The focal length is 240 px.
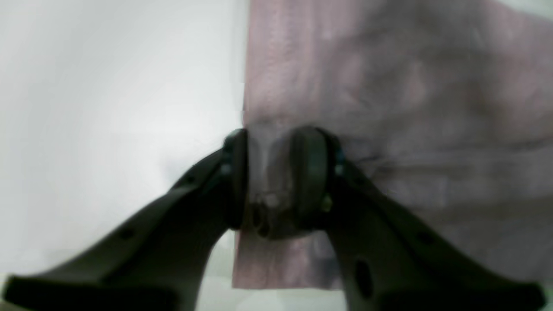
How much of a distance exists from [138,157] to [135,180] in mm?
15

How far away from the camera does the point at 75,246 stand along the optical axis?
0.487 feet

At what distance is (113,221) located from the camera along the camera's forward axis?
14.4 centimetres

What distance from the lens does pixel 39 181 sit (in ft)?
0.433

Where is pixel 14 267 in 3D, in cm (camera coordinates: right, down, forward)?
(-17.6, 7.2, 15.0)

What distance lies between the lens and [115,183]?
0.136 meters

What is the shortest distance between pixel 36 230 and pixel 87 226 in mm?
33

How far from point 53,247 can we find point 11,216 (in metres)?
0.030

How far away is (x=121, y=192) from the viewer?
0.138 metres

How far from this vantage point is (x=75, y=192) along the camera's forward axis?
0.444 ft

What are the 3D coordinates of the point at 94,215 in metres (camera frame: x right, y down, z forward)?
(-0.113, 0.035, 0.141)

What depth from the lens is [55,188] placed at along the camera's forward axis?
0.134 m

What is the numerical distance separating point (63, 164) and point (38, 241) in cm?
6.0

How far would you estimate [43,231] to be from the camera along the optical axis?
0.143 m

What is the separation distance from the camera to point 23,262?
0.150 m

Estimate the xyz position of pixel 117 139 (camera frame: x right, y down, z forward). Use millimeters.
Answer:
(-89, -10, 127)
